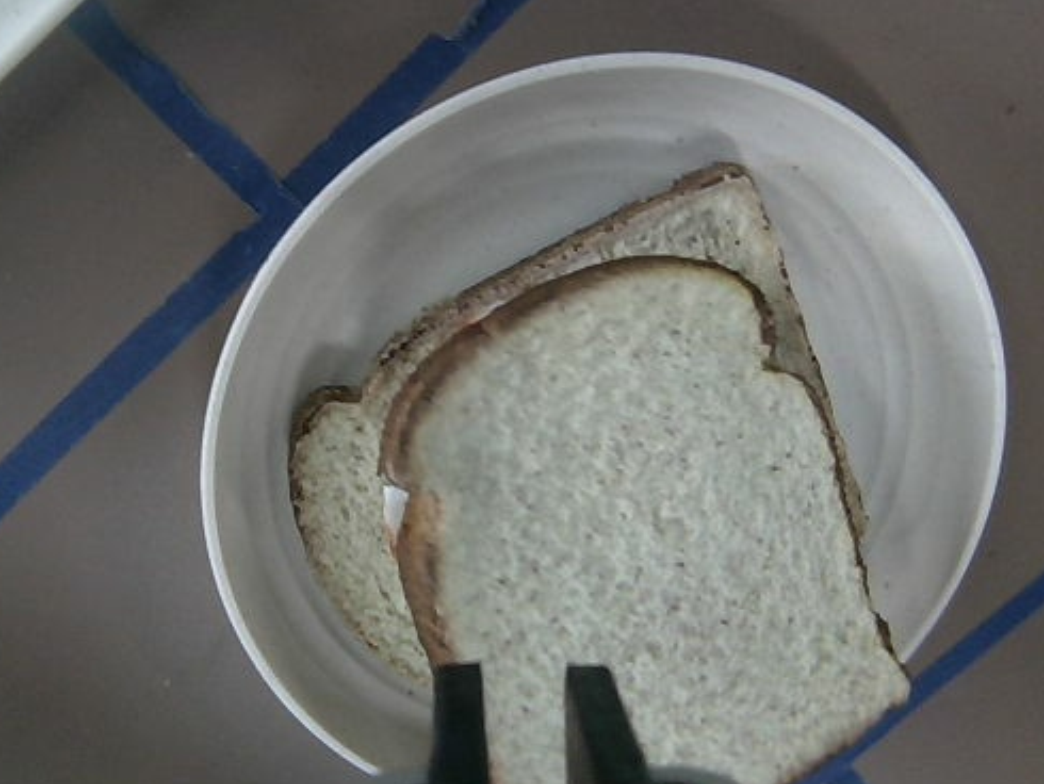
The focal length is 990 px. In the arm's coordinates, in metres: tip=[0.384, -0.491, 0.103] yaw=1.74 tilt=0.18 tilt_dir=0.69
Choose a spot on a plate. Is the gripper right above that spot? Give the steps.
Plate: pixel (527, 156)
Where the gripper would land: (479, 568)
Gap right in the image ≈ 0.015 m
Gap up in the image ≈ 0.089 m
Image right, in the arm's axes = (cos(yaw), sin(yaw)) = (cos(1.74), sin(1.74)) = (-0.168, 0.986)
Image up, in the arm's axes = (-sin(yaw), cos(yaw)) = (-0.986, -0.168)
Move = gap right × image right + gap up × image up = 0.015 × (-0.168, 0.986) + 0.089 × (-0.986, -0.168) = (-0.090, 0.000) m
Target = tip + move = (0.384, -0.491) + (-0.090, 0.000) = (0.294, -0.491) m
Length of the move = √((-0.090)² + 0.000²) = 0.090 m
Lined up (within 0.02 m)? 0.090 ≥ 0.02, so no
